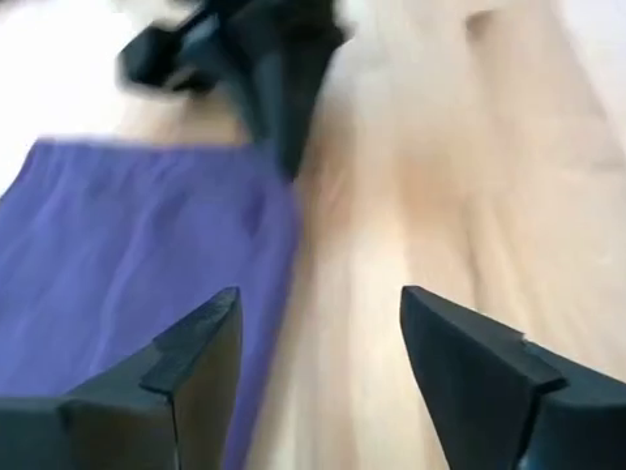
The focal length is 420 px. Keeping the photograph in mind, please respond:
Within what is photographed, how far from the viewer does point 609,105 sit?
7.95 inches

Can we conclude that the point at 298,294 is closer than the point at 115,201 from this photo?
Yes

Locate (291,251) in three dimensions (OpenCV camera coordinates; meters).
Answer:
(-0.011, 0.008, 0.201)

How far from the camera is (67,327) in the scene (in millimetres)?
209

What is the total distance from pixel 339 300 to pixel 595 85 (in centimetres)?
15.9

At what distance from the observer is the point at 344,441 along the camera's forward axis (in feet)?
0.502

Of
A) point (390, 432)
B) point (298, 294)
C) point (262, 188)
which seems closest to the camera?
point (390, 432)

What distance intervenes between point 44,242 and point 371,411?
0.214 meters

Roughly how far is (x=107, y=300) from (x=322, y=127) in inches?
5.85

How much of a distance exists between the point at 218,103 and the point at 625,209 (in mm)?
222

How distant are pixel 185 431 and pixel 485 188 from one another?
0.171 metres

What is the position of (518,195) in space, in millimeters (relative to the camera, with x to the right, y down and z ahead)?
(88, -17, 189)

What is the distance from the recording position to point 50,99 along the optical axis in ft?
1.084

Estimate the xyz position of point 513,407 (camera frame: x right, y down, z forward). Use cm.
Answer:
(3.0, 2.6, 6.5)

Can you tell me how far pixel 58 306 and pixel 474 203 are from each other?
8.54 inches

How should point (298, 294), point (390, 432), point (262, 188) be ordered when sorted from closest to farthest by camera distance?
point (390, 432) < point (298, 294) < point (262, 188)

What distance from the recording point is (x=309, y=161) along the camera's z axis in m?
0.227

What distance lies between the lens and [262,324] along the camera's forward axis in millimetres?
184

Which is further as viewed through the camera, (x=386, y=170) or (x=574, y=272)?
(x=386, y=170)

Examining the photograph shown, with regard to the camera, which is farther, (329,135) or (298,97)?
(329,135)

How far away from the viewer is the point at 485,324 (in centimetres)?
8.5

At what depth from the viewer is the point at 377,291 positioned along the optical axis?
18.1 centimetres

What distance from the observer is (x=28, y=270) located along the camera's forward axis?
0.776 ft
